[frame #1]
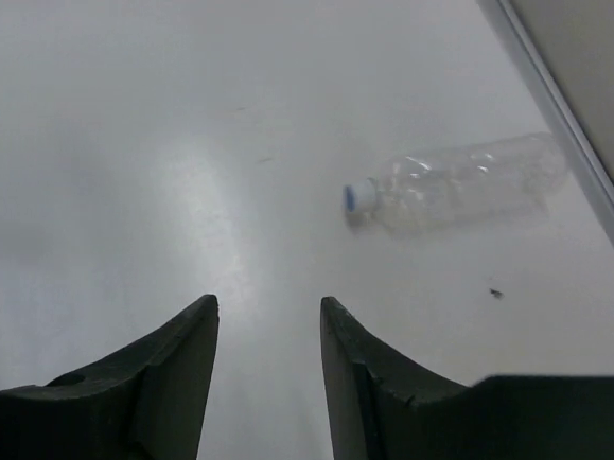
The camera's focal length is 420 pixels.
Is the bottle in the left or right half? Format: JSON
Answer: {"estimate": "right"}
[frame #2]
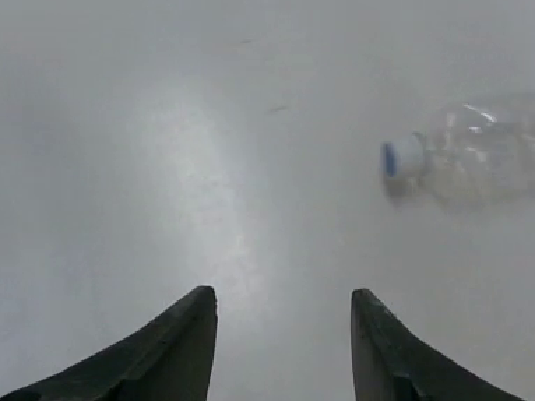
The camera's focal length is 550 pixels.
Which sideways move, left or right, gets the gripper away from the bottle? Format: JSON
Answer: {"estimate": "left"}
